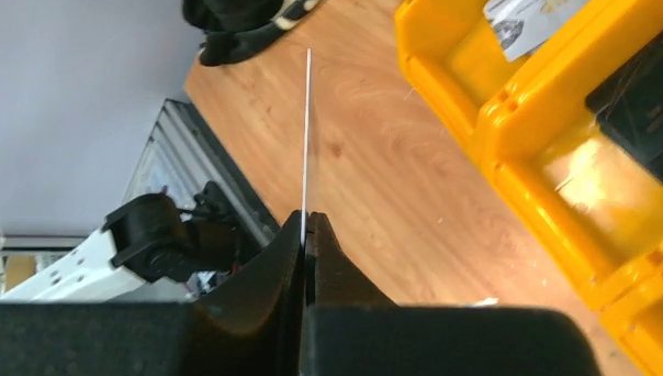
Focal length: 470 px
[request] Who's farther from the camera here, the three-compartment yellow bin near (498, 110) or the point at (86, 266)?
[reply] The point at (86, 266).
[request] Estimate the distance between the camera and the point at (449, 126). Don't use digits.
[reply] Thirty-seven centimetres.
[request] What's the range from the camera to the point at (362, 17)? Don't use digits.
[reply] Forty-nine centimetres.
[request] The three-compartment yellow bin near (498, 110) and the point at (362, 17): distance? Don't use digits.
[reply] Twenty-four centimetres.
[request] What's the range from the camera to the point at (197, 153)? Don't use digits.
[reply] Sixty-nine centimetres.
